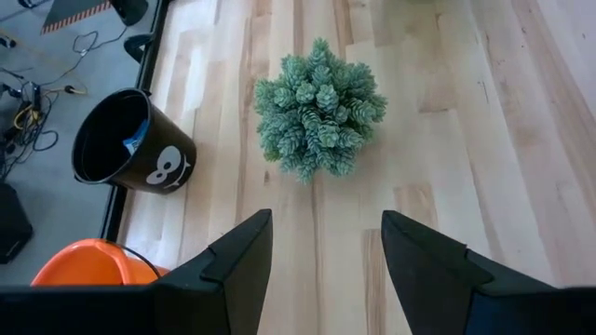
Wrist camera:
**Along the viewing direction, how far away is the spot at (458, 209) (cm)? Tell me briefly.**
Roughly 32.8cm from the viewpoint.

**How do the spot at (521, 269) and the spot at (127, 14) compare, which is closer to the camera? Tell me briefly.**
I'd say the spot at (521, 269).

**What depth would a depth sensor at the camera report for the spot at (356, 87) (cm)? Tell me briefly.**
It's roughly 30.6cm from the lens.

**With the spot at (144, 137) as zero, what's the depth of the spot at (38, 67) (cm)? Tell me briefly.**
229.2cm, approximately.

**Distance from the spot at (43, 221) to the spot at (127, 14) (cm)? Tell me briefly.**
approx 163.7cm

**In this picture, how far from the camera is the spot at (43, 221) (cm)? Tell me briefly.**
Somewhere near 192.2cm.

**Tell me the distance between the spot at (521, 269) and the spot at (38, 67). In cm, please. Tell me briefly.**
About 365.6cm, straight-line.

